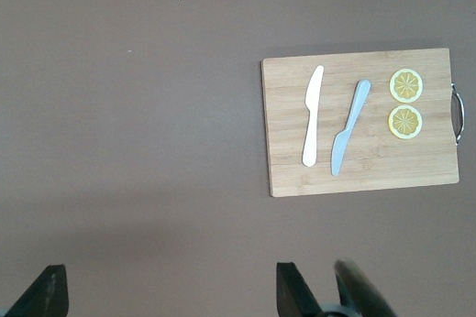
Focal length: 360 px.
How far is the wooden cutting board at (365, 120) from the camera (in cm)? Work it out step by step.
Actual size ≈ 32.6 cm
Opposite edges: (266, 128), (450, 114)
Size in the image = sqrt((450 - 266)^2 + (128 - 114)^2) = 185 px
Depth = focal length * actual size / size in the image = 360 * 32.6 / 185 = 63.4 cm
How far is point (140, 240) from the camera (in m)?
0.607
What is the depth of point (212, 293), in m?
0.607
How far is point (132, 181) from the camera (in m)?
0.610
